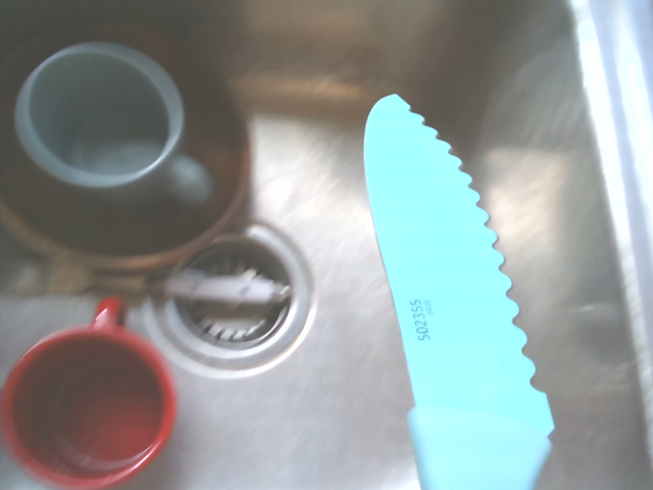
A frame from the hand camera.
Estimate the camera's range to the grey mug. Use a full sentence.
Measured from the camera, the grey mug is 0.42 metres away.
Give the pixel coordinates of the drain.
(236,302)
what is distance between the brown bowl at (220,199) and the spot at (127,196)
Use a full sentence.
Going straight from the brown bowl at (220,199) to the spot at (127,196) covers 0.06 metres.
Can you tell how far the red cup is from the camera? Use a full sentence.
The camera depth at the red cup is 0.38 metres.
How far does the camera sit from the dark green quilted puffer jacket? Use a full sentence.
No dark green quilted puffer jacket in view, so I can't say.
